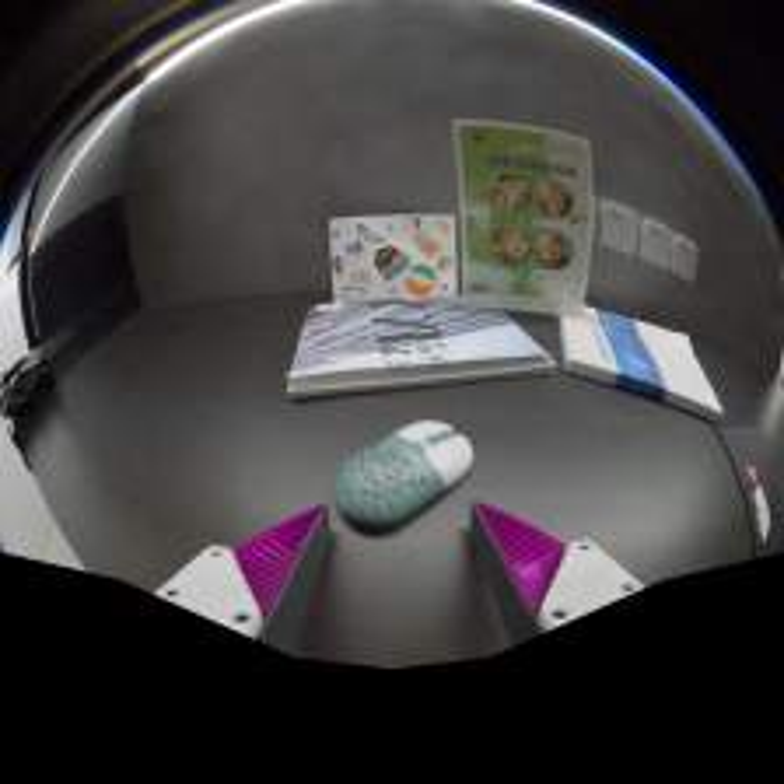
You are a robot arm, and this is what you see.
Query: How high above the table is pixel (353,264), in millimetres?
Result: Measured up from the table, pixel (353,264) is at 70 mm.
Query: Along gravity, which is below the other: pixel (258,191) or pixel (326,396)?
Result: Of pixel (258,191) and pixel (326,396), pixel (326,396) is lower.
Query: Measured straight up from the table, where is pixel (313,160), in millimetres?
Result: Measured up from the table, pixel (313,160) is at 269 mm.
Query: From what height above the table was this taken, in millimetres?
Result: The camera is 189 mm above the table.
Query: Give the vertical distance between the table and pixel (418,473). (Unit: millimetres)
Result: Measured up from the table, pixel (418,473) is at 26 mm.
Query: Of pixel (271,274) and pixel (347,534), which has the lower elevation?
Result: Of pixel (271,274) and pixel (347,534), pixel (347,534) is lower.
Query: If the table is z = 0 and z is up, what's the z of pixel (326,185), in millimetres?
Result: Measured up from the table, pixel (326,185) is at 215 mm.
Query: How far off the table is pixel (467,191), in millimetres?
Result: Relative to the table, the height of pixel (467,191) is 198 mm.
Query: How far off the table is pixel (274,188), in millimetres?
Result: Measured up from the table, pixel (274,188) is at 226 mm.
